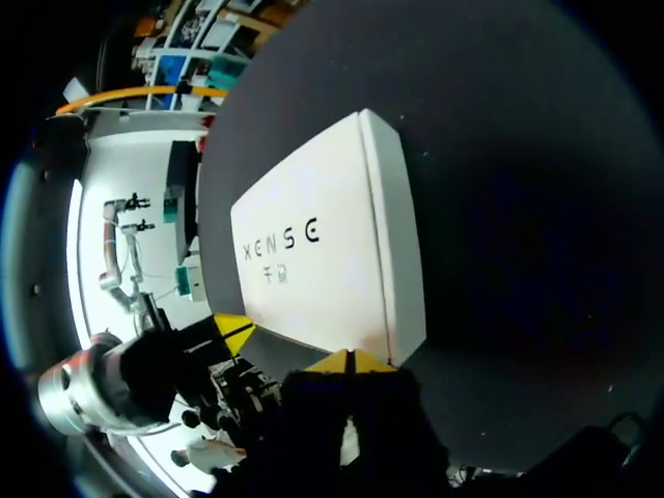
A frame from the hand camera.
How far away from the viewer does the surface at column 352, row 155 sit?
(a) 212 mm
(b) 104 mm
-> b
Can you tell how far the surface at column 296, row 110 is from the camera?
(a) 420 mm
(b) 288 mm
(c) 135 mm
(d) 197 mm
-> d
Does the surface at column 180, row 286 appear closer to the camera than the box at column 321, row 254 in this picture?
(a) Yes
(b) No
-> b
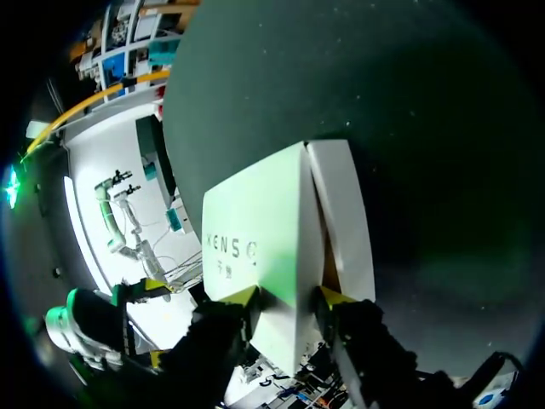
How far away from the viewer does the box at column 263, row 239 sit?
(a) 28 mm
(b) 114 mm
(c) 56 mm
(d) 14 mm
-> b
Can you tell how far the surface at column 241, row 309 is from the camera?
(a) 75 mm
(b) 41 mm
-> a
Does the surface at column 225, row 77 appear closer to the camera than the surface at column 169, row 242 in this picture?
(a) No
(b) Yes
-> b
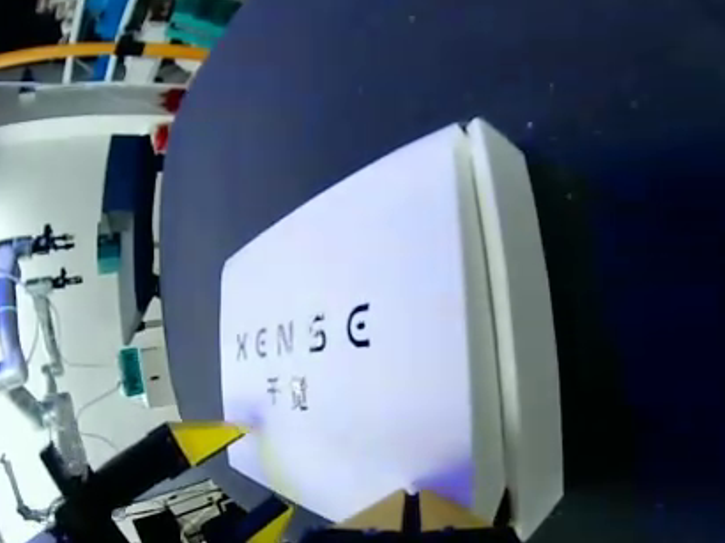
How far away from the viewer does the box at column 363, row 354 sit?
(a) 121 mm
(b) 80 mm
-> a
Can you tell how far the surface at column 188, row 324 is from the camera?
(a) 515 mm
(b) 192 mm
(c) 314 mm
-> a
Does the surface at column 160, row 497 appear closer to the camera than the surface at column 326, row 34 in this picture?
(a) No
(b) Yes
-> a
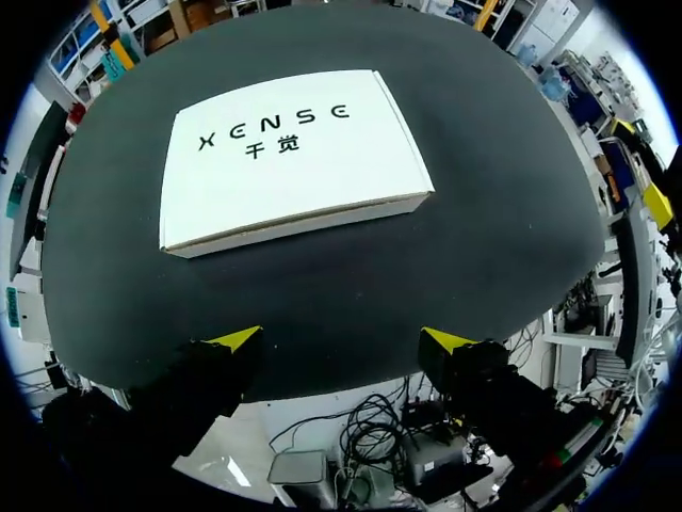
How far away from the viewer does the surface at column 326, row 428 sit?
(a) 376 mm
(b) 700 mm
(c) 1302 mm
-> b
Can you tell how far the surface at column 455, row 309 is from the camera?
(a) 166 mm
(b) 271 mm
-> a
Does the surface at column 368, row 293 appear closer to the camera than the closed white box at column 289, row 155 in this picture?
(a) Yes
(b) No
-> b
